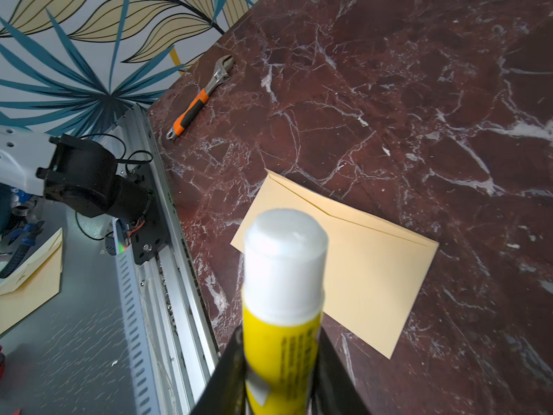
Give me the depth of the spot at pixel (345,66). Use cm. 34.8 centimetres from the camera.
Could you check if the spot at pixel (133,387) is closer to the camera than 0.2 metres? nope
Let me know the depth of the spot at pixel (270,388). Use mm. Close to 70 millimetres.
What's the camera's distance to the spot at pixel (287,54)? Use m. Estimated at 0.413 metres.
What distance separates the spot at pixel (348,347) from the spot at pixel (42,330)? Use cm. Roughly 55.3 centimetres.
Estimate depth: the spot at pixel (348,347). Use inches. About 9.1 inches from the camera.
